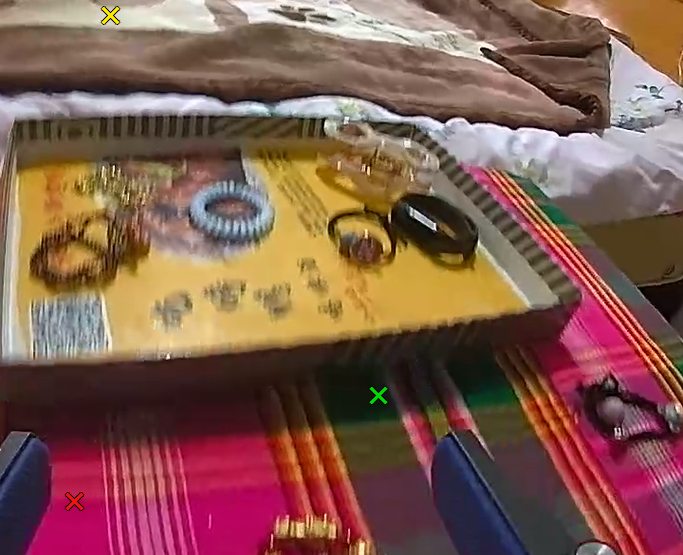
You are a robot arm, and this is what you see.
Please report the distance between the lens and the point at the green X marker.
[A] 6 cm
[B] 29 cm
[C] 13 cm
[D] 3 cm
B
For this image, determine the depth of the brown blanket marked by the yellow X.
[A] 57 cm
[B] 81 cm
B
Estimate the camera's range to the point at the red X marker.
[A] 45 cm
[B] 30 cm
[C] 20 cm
C
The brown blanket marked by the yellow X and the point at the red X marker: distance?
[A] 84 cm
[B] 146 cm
A
